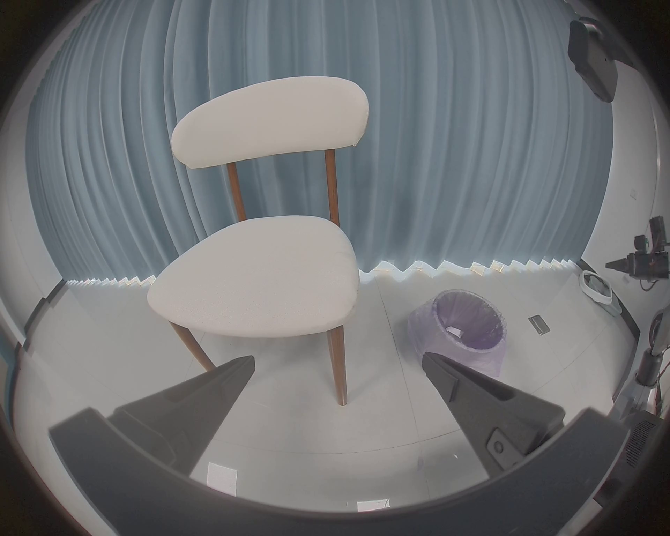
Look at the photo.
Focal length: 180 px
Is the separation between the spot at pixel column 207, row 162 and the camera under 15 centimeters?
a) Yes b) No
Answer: b
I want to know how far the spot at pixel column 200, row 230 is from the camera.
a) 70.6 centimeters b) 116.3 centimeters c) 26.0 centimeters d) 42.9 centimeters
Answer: a
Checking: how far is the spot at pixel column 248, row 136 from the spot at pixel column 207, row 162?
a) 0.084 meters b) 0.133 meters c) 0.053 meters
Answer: b
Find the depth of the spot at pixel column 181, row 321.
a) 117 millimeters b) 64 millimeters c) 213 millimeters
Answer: c
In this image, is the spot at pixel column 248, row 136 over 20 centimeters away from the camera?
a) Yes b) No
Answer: a
